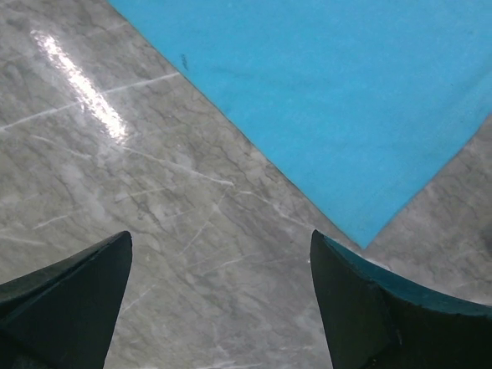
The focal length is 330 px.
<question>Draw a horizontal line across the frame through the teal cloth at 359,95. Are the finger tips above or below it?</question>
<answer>below</answer>
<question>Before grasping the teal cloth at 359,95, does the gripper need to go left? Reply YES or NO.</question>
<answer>NO</answer>
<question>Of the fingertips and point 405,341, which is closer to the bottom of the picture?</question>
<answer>point 405,341</answer>
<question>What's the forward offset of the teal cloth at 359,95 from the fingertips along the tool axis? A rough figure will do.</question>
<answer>12 cm</answer>
